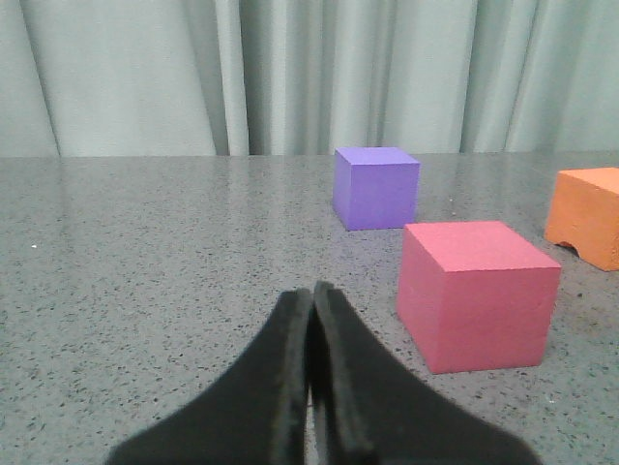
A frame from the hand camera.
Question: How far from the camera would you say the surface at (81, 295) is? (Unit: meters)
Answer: 0.304

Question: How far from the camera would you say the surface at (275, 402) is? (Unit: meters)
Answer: 0.070

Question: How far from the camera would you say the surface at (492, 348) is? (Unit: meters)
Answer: 0.242

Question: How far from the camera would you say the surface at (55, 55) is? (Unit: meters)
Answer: 0.579

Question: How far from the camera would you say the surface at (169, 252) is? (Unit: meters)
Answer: 0.365

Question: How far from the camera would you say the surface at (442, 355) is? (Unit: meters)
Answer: 0.240

